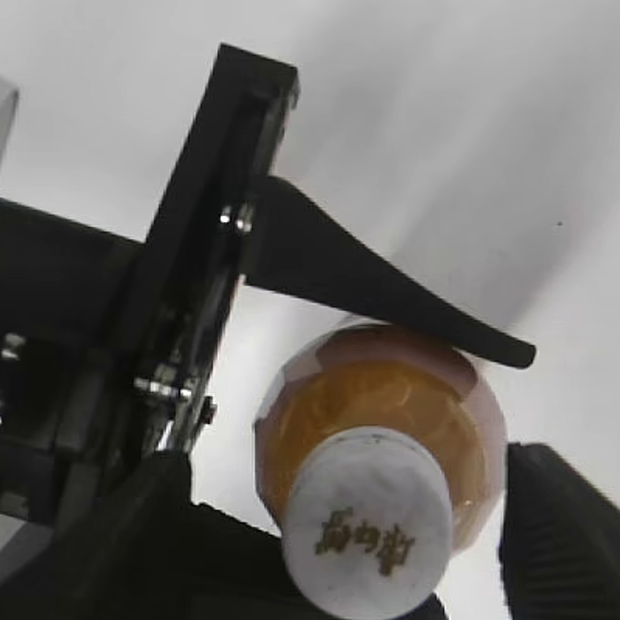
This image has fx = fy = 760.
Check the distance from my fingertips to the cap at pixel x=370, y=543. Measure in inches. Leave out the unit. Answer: 0.3
